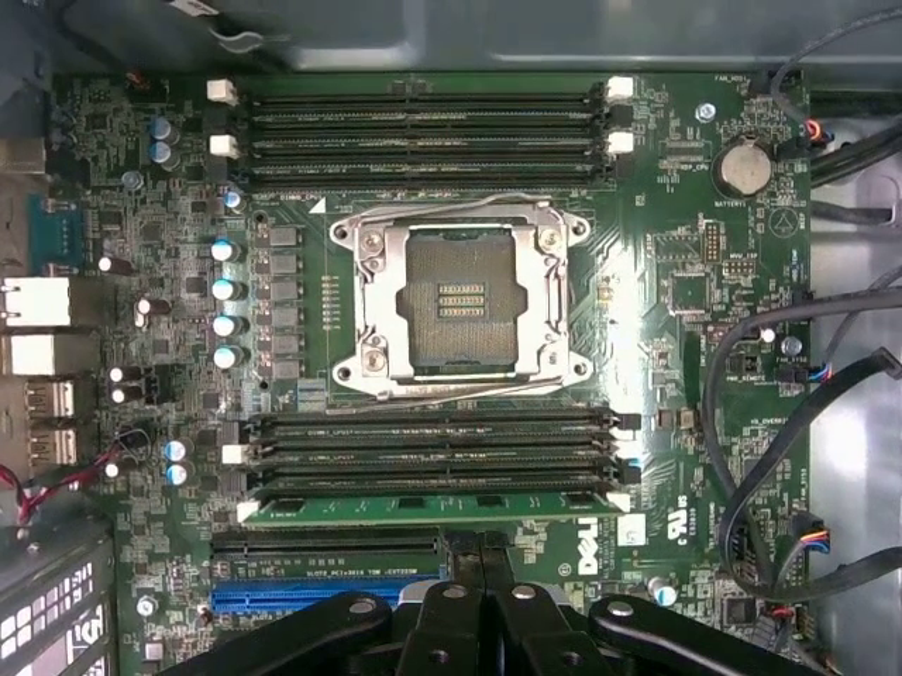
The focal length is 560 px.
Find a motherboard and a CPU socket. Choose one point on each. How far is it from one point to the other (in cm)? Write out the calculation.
Motherboard: at (417, 309), depth ≈ 22.0 cm
CPU socket: at (461, 282), depth ≈ 22.1 cm
Difference in the image plane ≈ 2.0 cm
Depth difference = 22.1 - 22.0 = 0.1 cm
Total distance = sqrt(difference in the image plane^2 + depth difference^2) = sqrt(2.0^2 + 0.1^2) = 2.0 cm
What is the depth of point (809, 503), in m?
0.23
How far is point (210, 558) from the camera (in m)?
0.22
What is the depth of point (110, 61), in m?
0.20
